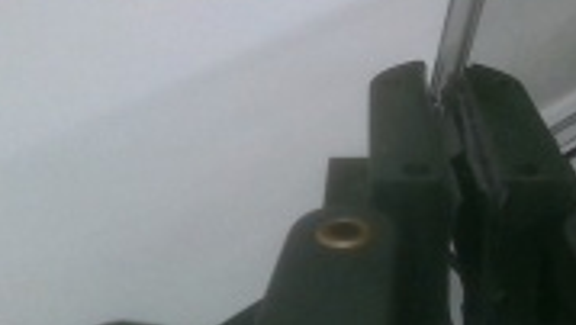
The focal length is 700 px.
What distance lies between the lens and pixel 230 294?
0.171 meters

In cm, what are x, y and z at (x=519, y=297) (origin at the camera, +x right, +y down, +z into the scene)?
(2.4, 1.4, 7.3)

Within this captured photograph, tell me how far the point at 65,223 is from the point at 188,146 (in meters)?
0.038

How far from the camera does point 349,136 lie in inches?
7.93

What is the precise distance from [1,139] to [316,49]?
0.318ft

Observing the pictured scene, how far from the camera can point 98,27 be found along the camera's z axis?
24.4cm

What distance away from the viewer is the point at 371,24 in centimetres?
23.5

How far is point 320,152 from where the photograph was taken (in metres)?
0.198

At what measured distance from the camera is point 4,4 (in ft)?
0.837

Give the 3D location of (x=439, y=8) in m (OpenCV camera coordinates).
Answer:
(0.053, -0.055, 0.239)

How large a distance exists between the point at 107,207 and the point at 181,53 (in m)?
0.063

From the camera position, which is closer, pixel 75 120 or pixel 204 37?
pixel 75 120

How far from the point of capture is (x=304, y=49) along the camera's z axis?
22.8 cm

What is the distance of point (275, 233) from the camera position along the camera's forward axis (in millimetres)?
181

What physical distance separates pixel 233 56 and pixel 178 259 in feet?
0.252

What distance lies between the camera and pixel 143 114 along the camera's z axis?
213mm

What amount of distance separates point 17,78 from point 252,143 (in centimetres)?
8.1

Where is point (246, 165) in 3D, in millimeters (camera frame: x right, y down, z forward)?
(-11, 0, 197)

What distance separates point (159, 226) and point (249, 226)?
0.023 m

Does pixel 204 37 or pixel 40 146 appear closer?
pixel 40 146
